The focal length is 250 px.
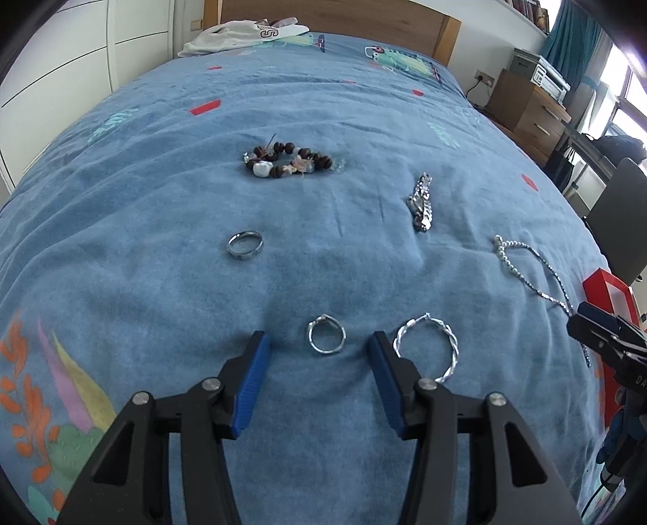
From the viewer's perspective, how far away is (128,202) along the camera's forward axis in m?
0.142

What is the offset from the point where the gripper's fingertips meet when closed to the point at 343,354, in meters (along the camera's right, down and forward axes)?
(0.012, 0.005, -0.015)

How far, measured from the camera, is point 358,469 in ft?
0.285

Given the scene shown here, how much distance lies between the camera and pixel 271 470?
8.2 centimetres

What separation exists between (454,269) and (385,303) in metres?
0.061

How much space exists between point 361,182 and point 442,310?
112 mm

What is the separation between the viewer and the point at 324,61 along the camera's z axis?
0.563 m

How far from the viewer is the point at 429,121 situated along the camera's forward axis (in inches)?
13.58

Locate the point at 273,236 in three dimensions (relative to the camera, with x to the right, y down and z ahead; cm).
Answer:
(-2.7, -2.1, 14.3)

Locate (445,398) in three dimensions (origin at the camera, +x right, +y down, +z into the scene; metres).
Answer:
(0.041, 0.041, 0.066)

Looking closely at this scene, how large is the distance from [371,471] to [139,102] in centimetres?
56.6

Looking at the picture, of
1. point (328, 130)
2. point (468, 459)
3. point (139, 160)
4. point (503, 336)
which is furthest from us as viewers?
point (328, 130)

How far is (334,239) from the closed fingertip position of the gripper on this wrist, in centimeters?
5.7

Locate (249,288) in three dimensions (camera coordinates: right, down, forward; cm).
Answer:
(-3.6, 0.8, 12.4)

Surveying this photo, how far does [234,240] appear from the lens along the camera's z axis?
0.451ft

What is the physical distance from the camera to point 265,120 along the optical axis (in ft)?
0.734

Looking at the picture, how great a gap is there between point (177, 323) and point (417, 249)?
0.492 ft

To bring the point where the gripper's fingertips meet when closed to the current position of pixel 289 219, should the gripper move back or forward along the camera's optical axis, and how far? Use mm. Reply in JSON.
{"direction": "forward", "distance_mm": 21}

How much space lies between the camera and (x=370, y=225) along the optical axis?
0.159 m

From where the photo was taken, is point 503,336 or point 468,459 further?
point 503,336

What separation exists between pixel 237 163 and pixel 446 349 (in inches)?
7.86

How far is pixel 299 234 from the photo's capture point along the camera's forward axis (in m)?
0.146

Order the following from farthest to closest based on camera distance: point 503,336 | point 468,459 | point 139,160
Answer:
point 139,160 > point 503,336 > point 468,459

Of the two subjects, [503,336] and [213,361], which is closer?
[213,361]

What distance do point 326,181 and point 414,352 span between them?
131mm

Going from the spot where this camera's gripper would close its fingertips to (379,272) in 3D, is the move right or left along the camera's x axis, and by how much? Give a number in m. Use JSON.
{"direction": "right", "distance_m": 0.034}

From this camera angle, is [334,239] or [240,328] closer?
[240,328]
